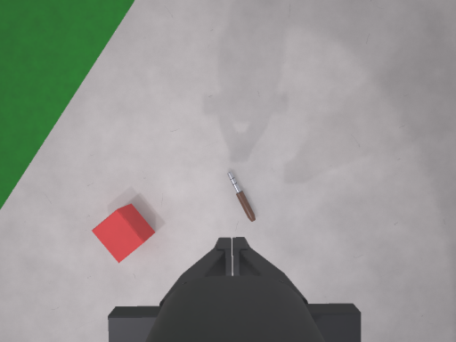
**camera image wise should i go up or down to be aiming at the plug near (x=242, y=199)**
Nudge it up.

**Give the straight-line distance between the block near (x=123, y=232) and the tool tip.**
The block near (x=123, y=232) is 0.149 m away.

**How far does the plug near (x=242, y=199) lie from the point of view of this shot?**
Approximately 0.250 m.

**on the wrist cam picture how far up or down is the spot at pixel (x=238, y=197) from where the fingers aim**
Estimate: 0.025 m up.

